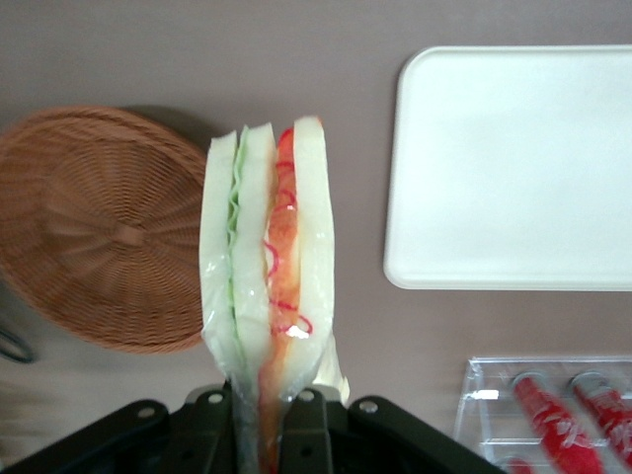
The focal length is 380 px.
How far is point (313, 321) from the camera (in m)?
0.13
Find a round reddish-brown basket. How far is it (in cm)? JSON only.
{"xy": [102, 185], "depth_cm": 42.1}
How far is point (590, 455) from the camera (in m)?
0.43
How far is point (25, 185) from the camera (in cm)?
41.1
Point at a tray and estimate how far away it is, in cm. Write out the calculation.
Position in the image: (512, 170)
Edge pixels: (508, 47), (508, 288)
Size in the image = 288 - 47 = 241 px
Real size ~ 27.2 cm
Depth = focal length * real size / size in the image = 380 * 27.2 / 241 = 42.9 cm
